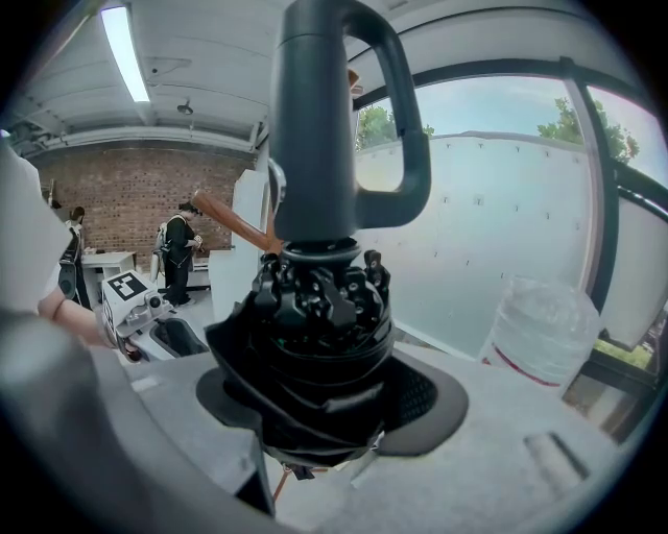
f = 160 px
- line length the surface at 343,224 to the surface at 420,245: 92.1 cm
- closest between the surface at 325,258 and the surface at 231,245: The surface at 325,258
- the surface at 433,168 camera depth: 72.8 cm
